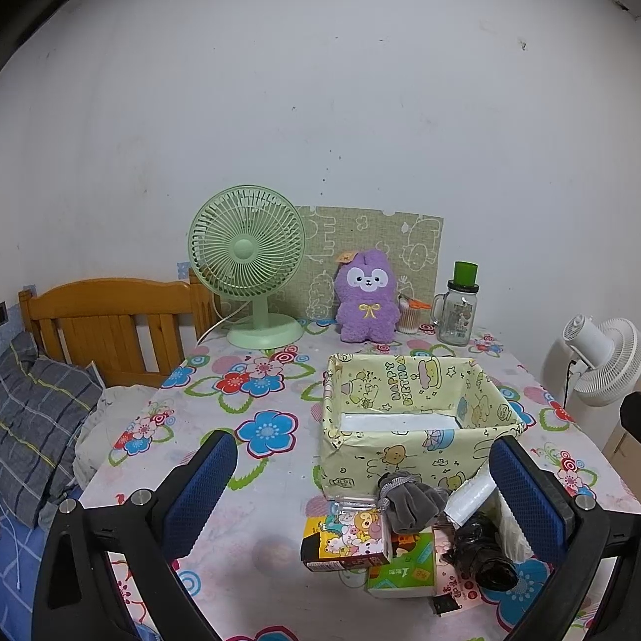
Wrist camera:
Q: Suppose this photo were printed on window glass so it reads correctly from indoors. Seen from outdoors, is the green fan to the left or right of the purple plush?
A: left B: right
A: B
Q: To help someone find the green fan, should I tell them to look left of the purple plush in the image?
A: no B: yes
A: B
